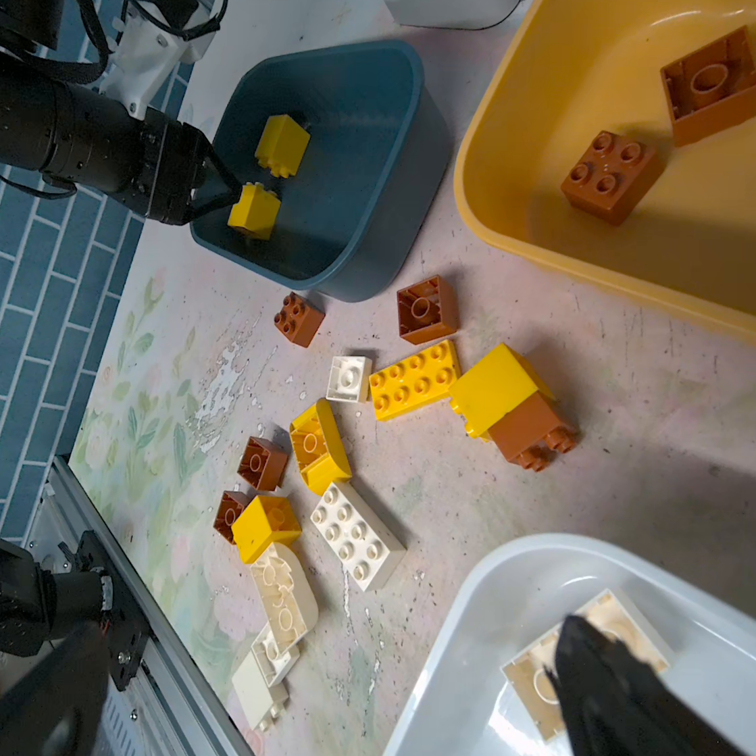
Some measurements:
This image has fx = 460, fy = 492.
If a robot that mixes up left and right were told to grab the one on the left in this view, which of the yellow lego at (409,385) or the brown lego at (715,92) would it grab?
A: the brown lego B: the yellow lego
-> A
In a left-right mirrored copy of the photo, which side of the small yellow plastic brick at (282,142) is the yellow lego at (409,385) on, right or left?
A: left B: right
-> A
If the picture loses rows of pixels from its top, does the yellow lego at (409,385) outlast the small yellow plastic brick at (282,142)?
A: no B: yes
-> B
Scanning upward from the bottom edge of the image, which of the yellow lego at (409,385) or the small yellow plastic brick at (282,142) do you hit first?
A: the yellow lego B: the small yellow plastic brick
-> A
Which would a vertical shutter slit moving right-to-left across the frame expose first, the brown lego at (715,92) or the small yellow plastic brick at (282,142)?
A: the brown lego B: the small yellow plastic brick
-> A
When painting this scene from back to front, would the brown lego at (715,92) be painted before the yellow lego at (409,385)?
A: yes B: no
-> B
